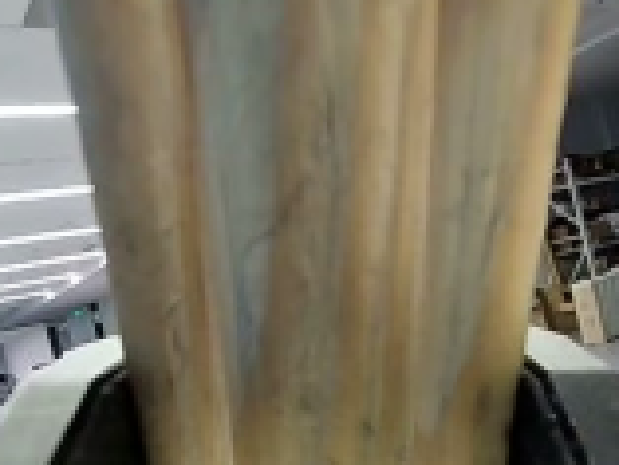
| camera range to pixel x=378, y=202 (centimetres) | 6.5 |
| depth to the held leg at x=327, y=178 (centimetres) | 6.4 |
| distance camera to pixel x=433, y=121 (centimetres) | 6.4 |
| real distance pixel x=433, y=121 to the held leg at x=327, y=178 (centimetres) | 1.1 |
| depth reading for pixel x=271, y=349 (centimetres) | 6.9 |
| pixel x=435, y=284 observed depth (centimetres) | 6.7 |
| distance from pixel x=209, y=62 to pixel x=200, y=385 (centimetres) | 3.3 |
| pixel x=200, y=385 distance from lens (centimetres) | 7.1 |
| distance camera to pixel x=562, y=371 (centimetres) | 7.3 |
